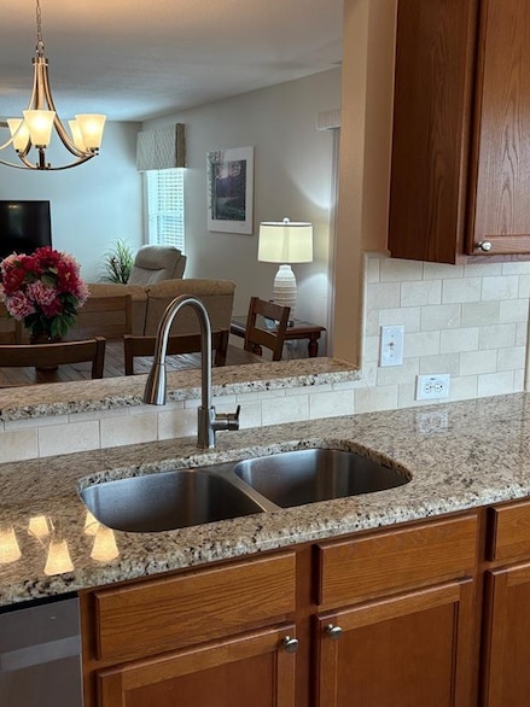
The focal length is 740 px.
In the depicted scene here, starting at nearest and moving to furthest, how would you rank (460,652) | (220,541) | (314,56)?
(220,541), (460,652), (314,56)

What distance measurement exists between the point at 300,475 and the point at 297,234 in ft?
11.4

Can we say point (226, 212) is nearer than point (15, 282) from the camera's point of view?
No

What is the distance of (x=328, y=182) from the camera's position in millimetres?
5407

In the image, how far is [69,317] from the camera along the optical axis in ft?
9.97

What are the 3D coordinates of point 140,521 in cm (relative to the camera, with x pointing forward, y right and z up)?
(178, -30, -41)

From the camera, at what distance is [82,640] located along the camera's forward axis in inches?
51.9

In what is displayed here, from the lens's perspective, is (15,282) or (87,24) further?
(87,24)

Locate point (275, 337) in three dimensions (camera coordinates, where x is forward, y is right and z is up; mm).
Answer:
(3772, 55, 84)

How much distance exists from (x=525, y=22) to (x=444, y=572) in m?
1.36

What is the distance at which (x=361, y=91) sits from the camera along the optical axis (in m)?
2.10

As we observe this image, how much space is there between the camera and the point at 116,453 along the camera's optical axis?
187 cm

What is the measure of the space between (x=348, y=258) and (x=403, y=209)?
23 cm

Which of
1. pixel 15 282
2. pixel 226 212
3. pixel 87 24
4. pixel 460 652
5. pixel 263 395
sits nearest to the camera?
pixel 460 652

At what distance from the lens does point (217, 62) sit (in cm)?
517

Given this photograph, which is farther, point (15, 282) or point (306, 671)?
point (15, 282)

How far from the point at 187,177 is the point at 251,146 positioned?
68.3 inches

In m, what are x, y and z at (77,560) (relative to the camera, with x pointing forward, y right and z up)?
(1.31, -0.34, -0.37)

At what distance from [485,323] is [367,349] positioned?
1.47ft

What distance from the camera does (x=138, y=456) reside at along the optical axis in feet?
6.05

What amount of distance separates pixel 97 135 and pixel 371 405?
264cm

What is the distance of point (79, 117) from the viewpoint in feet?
13.3

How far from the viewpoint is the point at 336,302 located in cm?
233
